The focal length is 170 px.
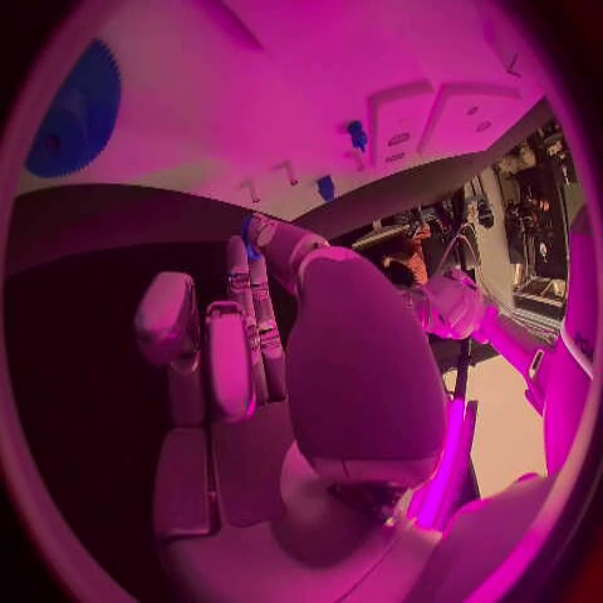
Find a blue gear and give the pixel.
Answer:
[76, 112]

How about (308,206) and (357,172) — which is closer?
(357,172)

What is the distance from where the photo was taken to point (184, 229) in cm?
19.4

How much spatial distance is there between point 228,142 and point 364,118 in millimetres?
113

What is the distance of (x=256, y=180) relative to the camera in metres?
0.156

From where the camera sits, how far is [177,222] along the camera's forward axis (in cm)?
17.2

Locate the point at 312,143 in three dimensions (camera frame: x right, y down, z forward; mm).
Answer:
(14, -114, 127)

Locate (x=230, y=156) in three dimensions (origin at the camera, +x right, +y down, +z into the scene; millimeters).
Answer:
(-53, -93, 111)

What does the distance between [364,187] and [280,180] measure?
16.7cm

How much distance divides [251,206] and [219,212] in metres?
0.045

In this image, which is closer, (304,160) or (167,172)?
(167,172)

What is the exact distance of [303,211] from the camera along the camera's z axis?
0.288 m

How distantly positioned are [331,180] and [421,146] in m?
0.122

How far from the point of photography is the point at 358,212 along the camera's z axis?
410 mm

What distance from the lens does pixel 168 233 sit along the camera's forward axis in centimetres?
18.3

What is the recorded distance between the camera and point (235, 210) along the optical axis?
21.2 centimetres

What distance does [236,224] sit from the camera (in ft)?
0.835
